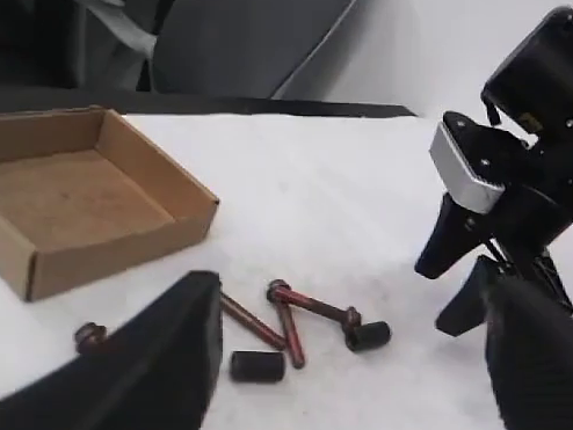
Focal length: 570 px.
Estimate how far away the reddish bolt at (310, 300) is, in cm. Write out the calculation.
Actual size ≈ 6.9 cm
Opposite edges: (278, 285), (360, 324)
Apparent size = √((360 - 278)² + (324 - 285)²) = 91 px
Depth = focal length × actual size / apparent size = 570 × 6.9 / 91 = 43.2 cm
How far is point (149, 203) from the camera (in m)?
0.484
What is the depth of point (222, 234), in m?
0.488
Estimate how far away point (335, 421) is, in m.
0.365
